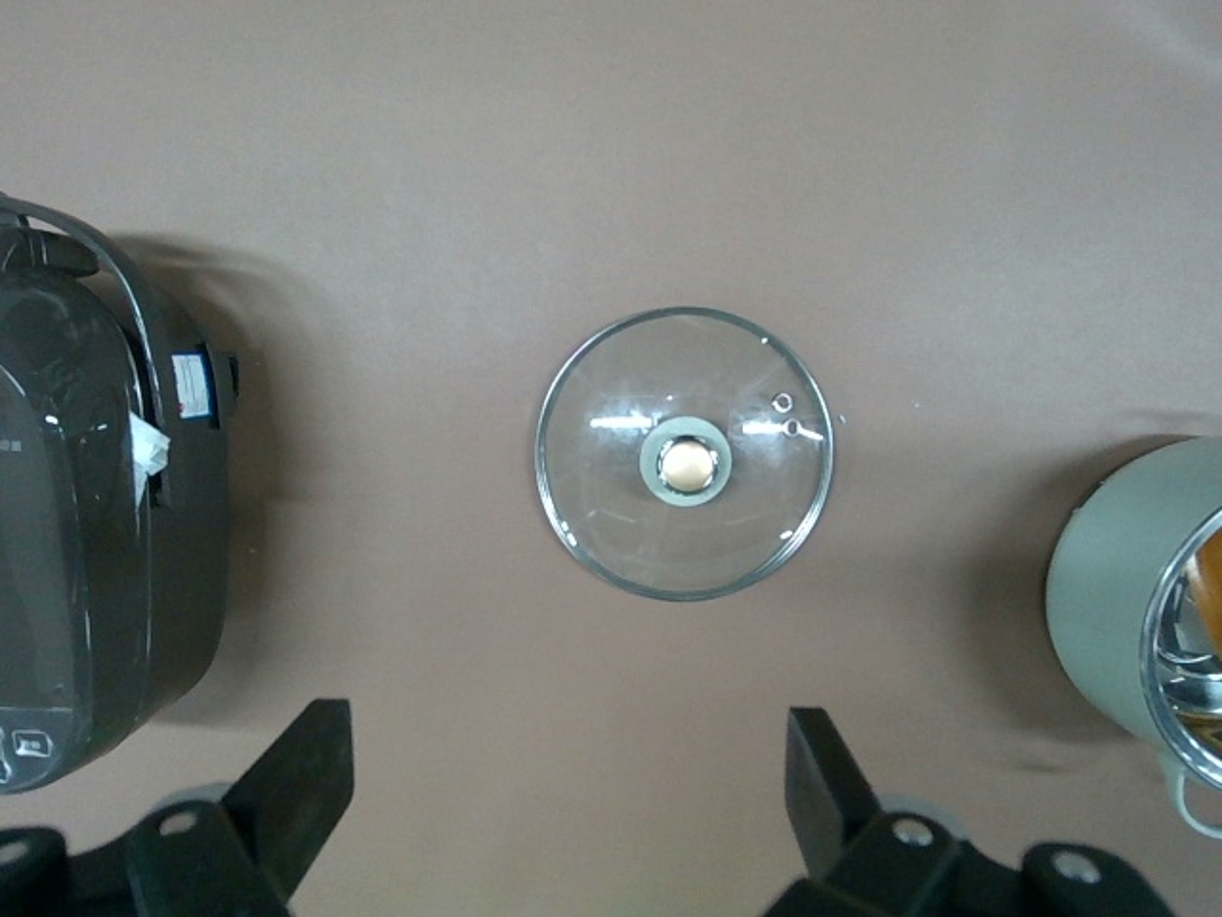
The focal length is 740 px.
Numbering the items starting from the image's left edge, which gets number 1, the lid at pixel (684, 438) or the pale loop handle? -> the lid
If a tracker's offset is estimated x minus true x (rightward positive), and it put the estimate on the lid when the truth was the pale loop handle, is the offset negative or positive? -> negative
